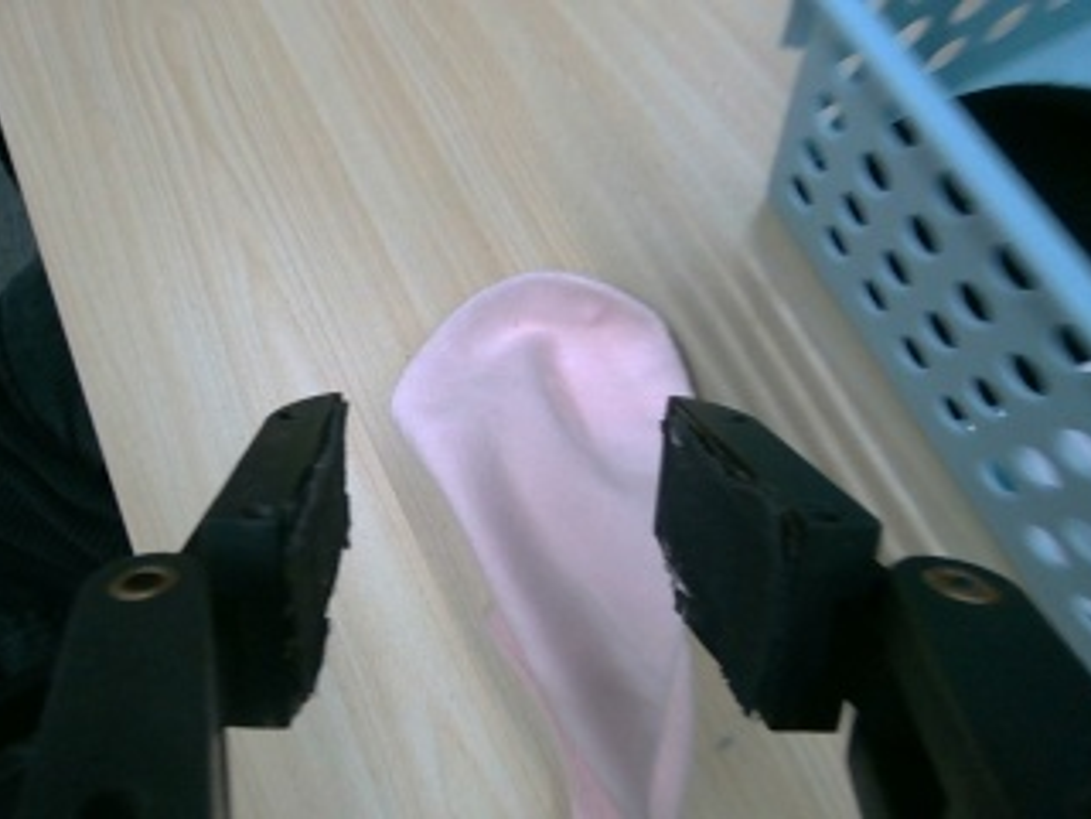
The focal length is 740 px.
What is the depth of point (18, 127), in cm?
26.7
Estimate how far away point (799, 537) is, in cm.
7.0
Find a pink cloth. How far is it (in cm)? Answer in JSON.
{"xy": [543, 380], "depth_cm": 18.5}
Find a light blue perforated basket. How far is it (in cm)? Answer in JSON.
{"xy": [1004, 332], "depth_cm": 12.6}
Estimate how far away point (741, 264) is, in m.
0.20
